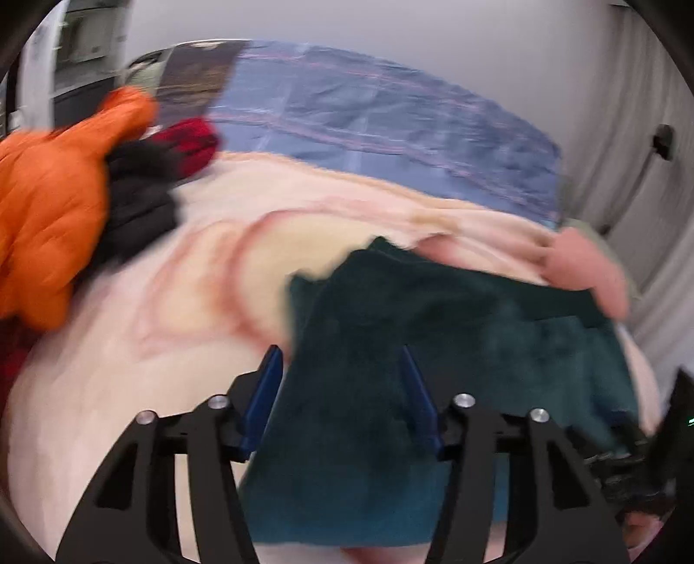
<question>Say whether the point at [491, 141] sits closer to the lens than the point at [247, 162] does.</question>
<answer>no</answer>
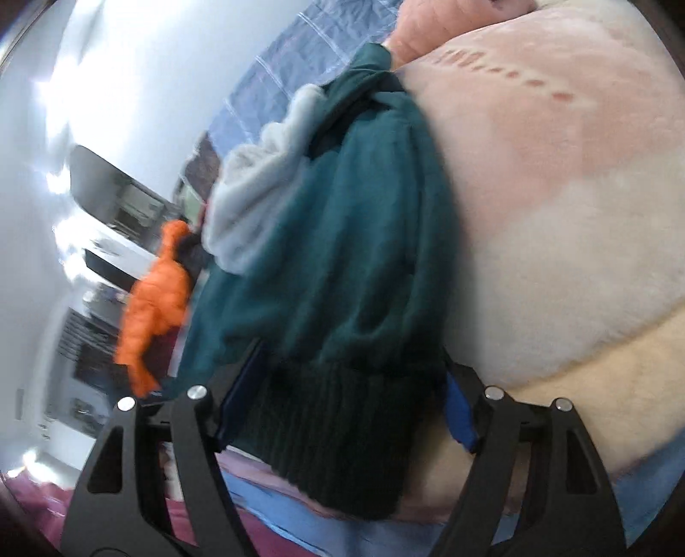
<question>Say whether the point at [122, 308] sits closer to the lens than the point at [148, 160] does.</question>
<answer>no</answer>
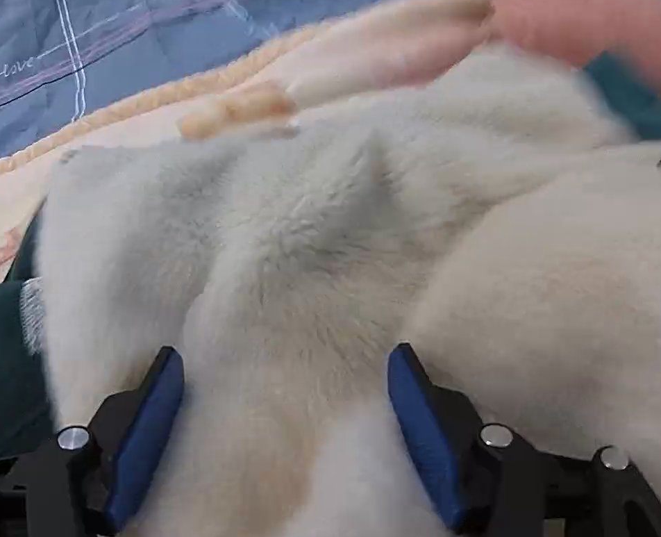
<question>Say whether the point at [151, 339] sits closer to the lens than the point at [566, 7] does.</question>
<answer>yes</answer>
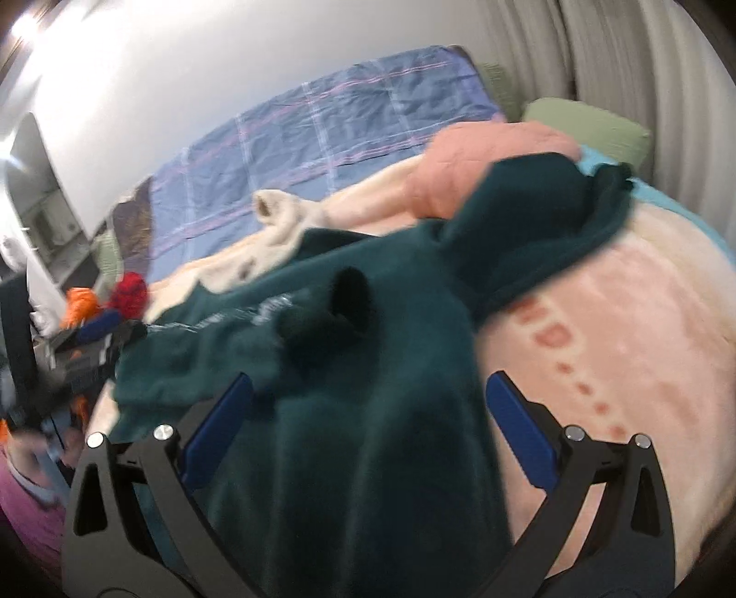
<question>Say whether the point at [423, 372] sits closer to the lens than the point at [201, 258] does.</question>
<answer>yes</answer>
